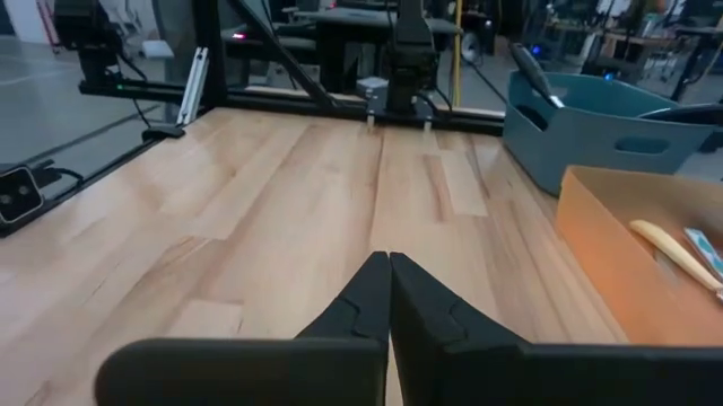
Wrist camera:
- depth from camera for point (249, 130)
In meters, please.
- Point (249, 130) sits about 0.620 meters away.
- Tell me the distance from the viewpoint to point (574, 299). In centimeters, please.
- Maybe 31.9 centimeters.
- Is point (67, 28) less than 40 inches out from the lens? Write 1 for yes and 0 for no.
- 1
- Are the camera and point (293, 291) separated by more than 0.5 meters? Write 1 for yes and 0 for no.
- 0
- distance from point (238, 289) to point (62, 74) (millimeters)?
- 5063 millimeters
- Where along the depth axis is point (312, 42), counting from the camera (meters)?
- About 1.135 meters from the camera.
